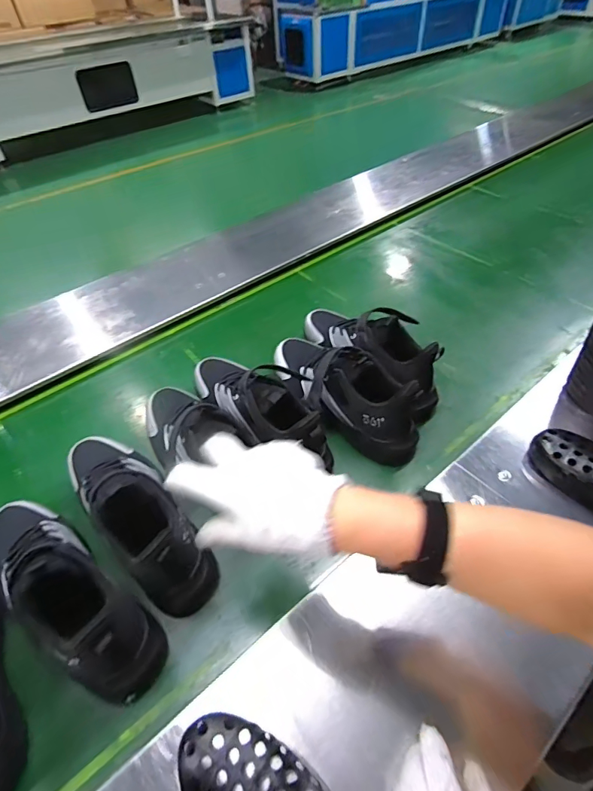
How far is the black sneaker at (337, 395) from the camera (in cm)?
64.2
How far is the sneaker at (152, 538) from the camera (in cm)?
51.4
